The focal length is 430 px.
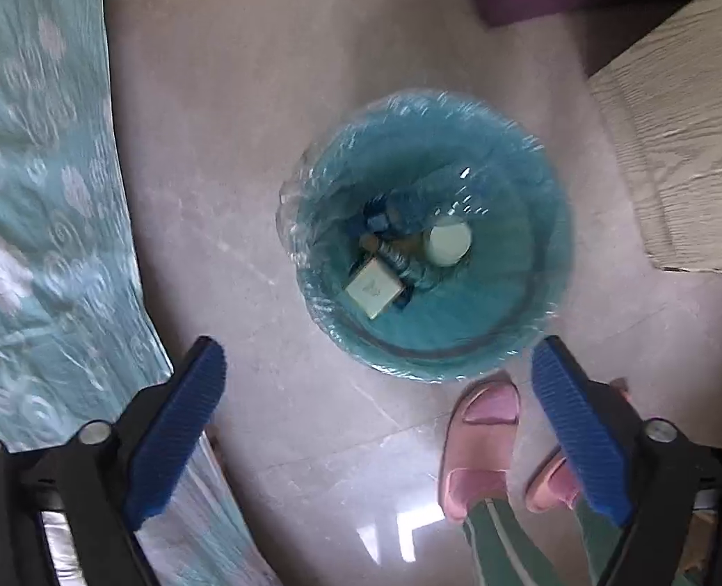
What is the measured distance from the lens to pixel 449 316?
0.49 meters

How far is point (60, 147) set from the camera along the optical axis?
1.183 ft

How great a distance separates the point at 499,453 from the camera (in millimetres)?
608

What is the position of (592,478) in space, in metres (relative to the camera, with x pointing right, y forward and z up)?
(0.047, 0.074, -0.040)

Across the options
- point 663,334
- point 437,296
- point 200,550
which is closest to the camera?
point 200,550

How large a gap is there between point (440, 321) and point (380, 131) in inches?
9.12

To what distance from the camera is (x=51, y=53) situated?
34.5cm

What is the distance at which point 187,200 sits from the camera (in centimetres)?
60.3

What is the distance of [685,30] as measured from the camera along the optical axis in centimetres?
32.3

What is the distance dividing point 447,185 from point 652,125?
1.129ft

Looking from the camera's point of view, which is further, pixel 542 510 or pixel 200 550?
pixel 542 510

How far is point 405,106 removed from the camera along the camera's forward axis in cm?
32.8

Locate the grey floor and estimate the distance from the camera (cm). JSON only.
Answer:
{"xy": [266, 80], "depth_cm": 58.5}

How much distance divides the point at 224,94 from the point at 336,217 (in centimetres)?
32.7

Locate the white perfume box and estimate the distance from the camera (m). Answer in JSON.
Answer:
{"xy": [373, 285], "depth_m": 0.459}

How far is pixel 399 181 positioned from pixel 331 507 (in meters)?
0.53

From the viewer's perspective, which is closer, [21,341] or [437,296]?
[21,341]

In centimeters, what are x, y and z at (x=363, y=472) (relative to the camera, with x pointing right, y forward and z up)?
(0.2, 64.8, -29.0)

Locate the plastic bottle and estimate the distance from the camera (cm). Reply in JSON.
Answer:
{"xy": [409, 264], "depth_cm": 54.8}

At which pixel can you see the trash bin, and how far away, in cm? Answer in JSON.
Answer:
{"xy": [523, 245], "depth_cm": 41.3}

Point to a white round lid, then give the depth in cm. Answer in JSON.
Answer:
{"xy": [448, 243], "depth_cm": 52.9}

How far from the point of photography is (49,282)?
0.32 metres
